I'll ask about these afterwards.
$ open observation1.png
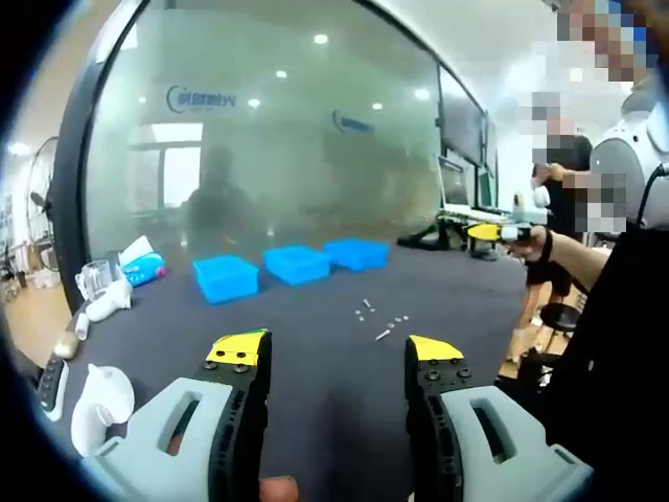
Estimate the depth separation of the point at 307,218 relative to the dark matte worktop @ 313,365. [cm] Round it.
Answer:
about 58 cm
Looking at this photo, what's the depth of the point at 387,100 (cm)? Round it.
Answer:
about 96 cm
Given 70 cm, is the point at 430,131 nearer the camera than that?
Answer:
no
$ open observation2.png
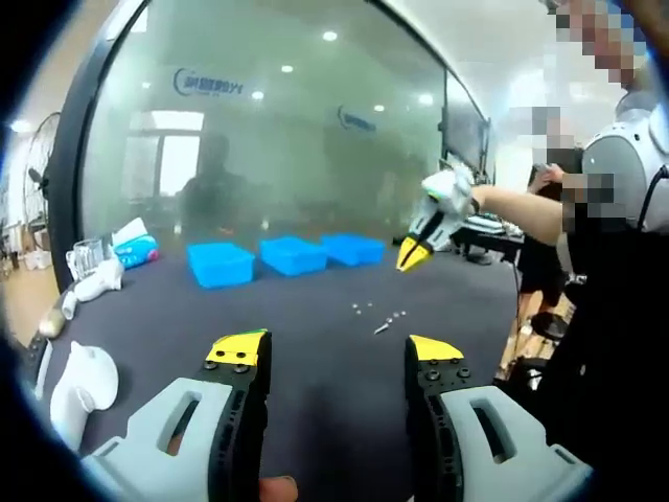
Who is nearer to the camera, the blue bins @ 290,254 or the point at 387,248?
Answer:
the blue bins @ 290,254
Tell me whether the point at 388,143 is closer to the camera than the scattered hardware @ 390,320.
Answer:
no
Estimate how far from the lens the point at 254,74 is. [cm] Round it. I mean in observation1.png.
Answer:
about 56 cm
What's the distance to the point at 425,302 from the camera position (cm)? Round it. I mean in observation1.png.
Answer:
about 39 cm
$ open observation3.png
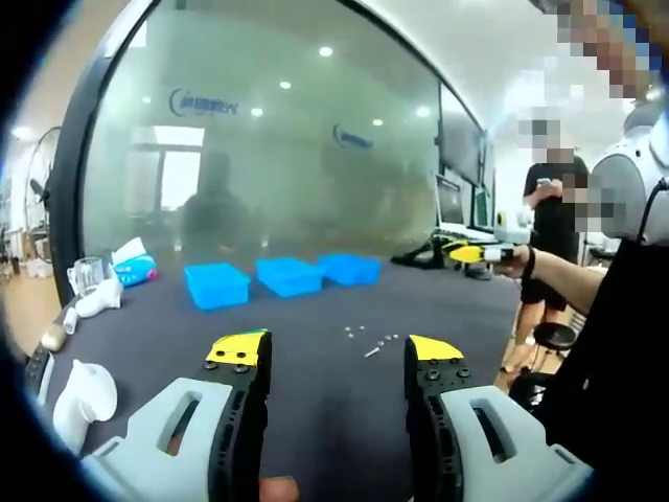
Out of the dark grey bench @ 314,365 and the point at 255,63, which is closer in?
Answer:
the dark grey bench @ 314,365
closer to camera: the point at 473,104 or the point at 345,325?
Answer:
the point at 345,325
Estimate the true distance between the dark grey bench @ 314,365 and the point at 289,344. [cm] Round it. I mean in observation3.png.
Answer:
about 6 cm
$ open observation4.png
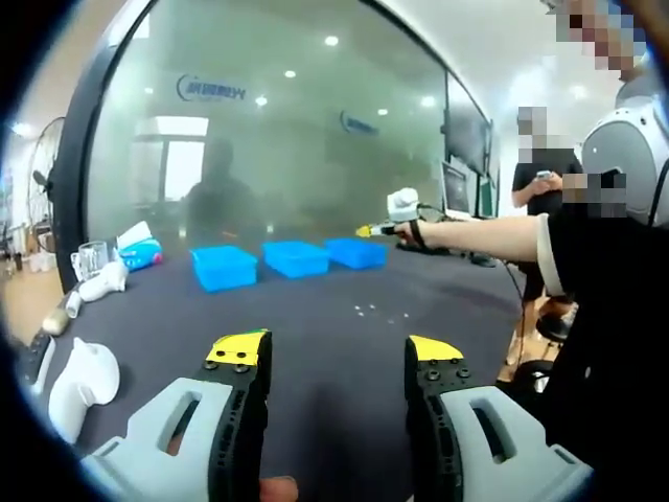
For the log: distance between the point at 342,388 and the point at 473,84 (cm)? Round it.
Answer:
about 289 cm
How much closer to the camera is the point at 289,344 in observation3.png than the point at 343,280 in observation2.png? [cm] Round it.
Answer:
18 cm
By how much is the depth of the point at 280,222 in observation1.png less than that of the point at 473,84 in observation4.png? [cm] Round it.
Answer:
95 cm
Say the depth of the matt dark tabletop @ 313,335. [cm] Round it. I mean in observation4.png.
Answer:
about 27 cm
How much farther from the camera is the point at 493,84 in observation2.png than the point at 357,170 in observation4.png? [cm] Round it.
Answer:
61 cm
